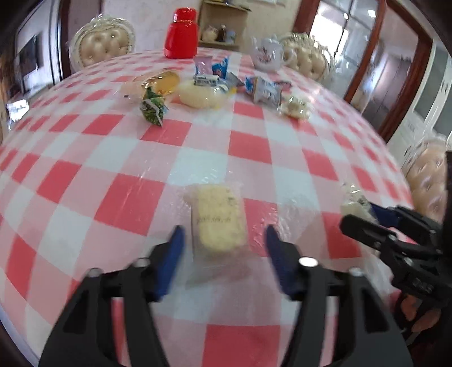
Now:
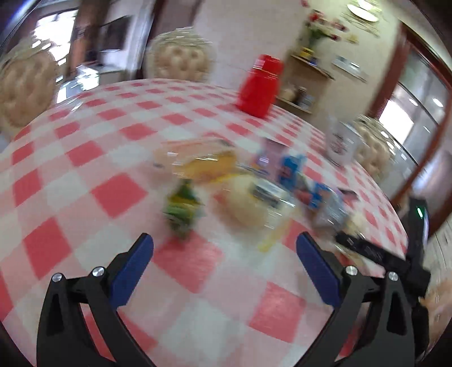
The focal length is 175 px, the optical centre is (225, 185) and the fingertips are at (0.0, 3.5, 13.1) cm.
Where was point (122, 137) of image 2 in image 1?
[88, 102]
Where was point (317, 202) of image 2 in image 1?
[252, 87]
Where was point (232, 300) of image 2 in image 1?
[207, 143]
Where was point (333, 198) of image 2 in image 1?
[260, 79]
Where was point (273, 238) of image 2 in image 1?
[224, 111]
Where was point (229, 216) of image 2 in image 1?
[187, 107]
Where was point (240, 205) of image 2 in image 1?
[190, 93]
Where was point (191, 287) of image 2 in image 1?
[174, 143]
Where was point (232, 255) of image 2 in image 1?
[197, 123]
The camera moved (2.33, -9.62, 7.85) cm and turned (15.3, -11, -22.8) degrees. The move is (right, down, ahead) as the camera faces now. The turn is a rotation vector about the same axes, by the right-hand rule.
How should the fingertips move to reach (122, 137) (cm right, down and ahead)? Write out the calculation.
Match in image 1: (88, 102)
Lens distortion: too large to triangulate
Depth: about 25.2 cm
Right of the camera: about -17.5 cm
Down from the camera: about -8.1 cm
Offset = (right, down, depth) - fingertips = (-17.5, -8.1, 25.2) - (0.0, 3.5, 13.1) = (-17.5, -11.6, 12.1) cm
Between the fingers? no
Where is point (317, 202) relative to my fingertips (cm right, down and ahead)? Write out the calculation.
Match in image 1: (252, 87)
Lens distortion: too large to triangulate
Depth: about 25.1 cm
Right of the camera: about 14.8 cm
Down from the camera: about 2.8 cm
Offset = (right, down, depth) - fingertips = (14.8, 2.8, 25.1) - (0.0, 3.5, 13.1) = (14.8, -0.7, 12.0) cm
Between the fingers? no
